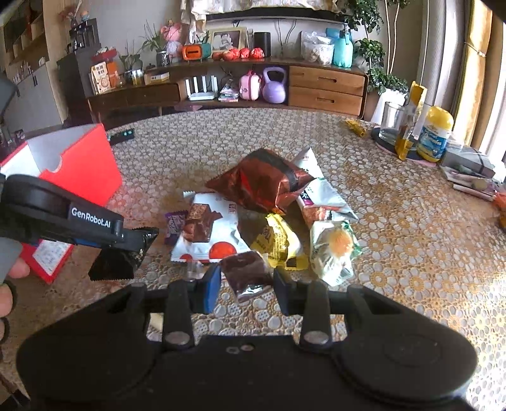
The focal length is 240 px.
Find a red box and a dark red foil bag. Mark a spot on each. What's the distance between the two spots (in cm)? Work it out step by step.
Red box: pixel (74, 159), depth ~ 23.7 cm
Dark red foil bag: pixel (264, 183), depth ~ 22.2 cm
Gap in the image plane ~ 24.2 cm
Depth gap = 23.7 - 22.2 = 1.5 cm
Straight-line distance = sqrt(gap in the image plane**2 + depth gap**2) = sqrt(24.2**2 + 1.5**2) = 24.2 cm
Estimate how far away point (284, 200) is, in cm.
21.9
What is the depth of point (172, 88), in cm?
160.7
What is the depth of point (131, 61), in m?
1.779
